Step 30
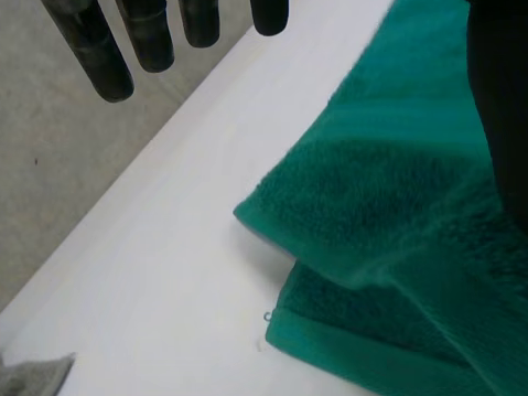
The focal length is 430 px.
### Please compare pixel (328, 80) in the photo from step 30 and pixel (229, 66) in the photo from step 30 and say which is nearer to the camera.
pixel (328, 80) in the photo from step 30

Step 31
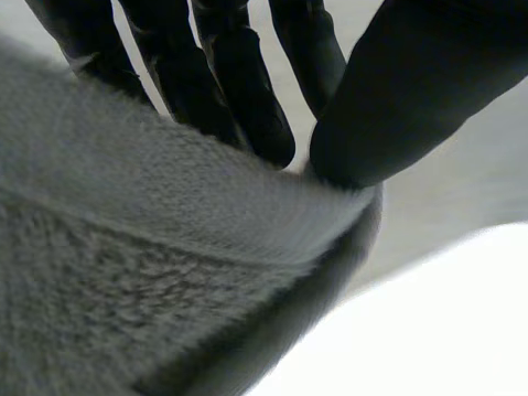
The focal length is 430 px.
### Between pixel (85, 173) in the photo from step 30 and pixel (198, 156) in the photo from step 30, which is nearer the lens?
pixel (198, 156) in the photo from step 30

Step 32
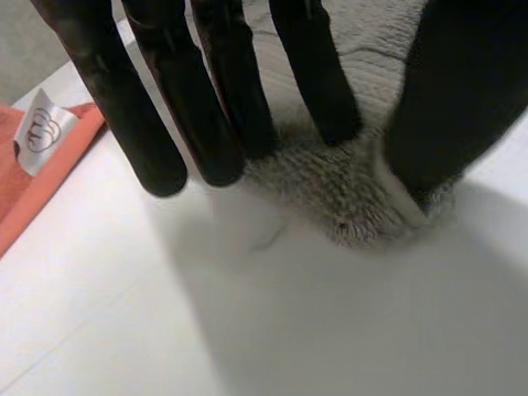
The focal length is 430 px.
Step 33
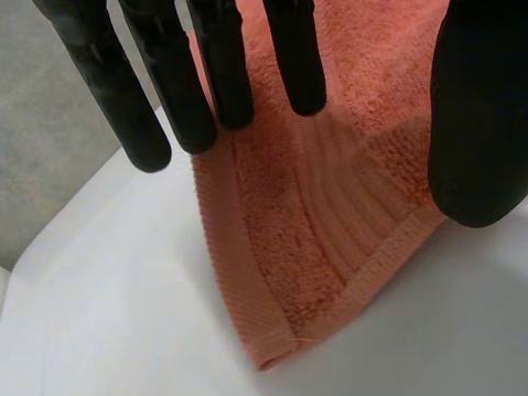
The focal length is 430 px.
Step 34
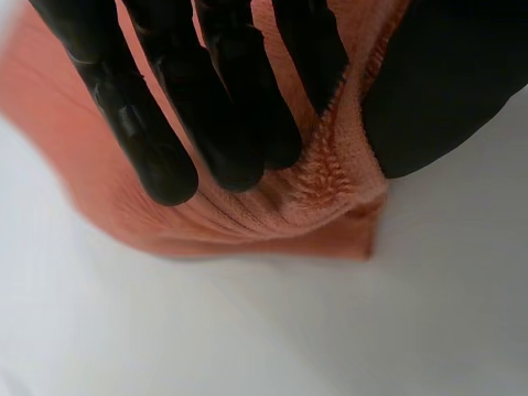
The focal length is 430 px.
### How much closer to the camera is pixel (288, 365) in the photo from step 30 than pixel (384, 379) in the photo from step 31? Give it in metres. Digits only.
0.264

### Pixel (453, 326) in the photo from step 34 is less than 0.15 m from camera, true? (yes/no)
no

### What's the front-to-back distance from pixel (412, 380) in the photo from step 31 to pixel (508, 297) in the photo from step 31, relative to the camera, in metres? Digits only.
0.117

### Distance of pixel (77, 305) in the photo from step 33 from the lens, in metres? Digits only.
0.276

